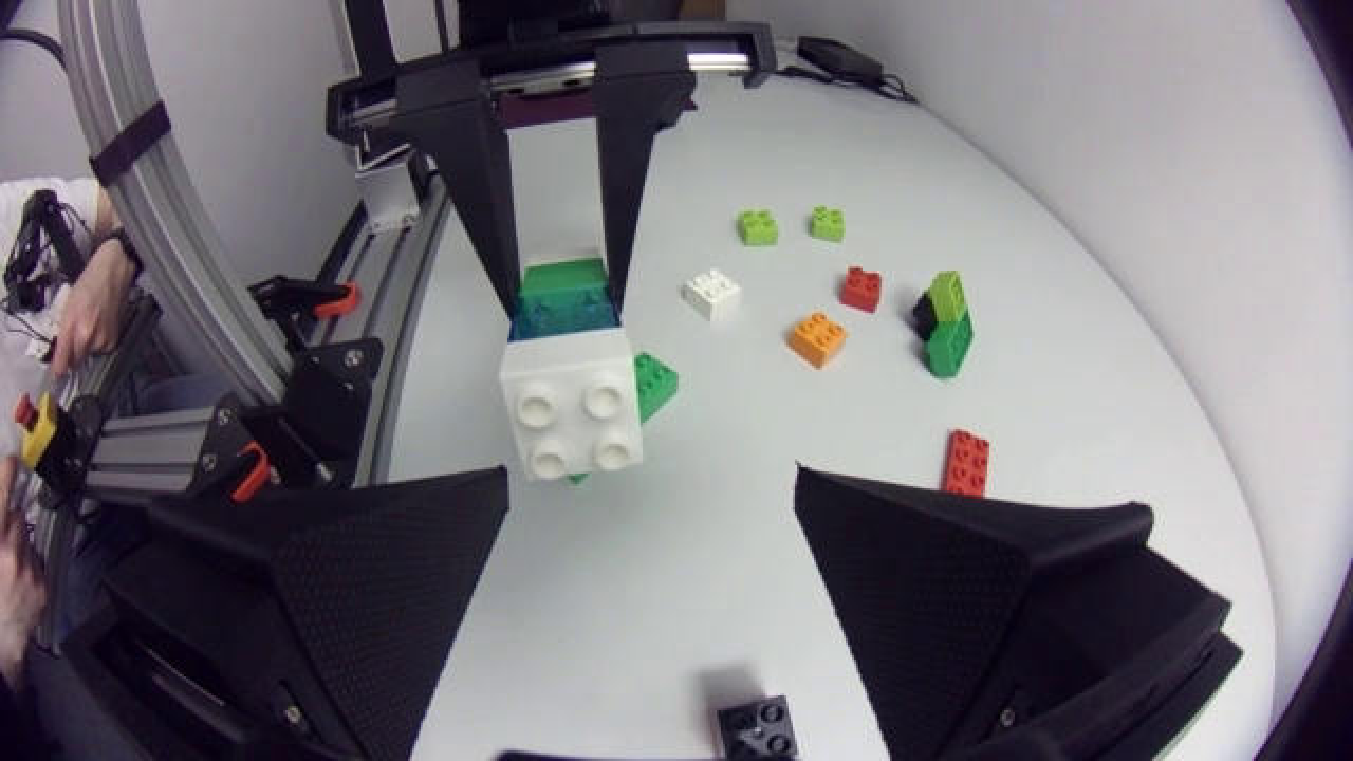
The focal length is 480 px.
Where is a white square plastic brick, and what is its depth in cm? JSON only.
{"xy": [565, 377], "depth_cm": 10.7}
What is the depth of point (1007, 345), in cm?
36.3
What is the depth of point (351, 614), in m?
0.049
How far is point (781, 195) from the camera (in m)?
0.510
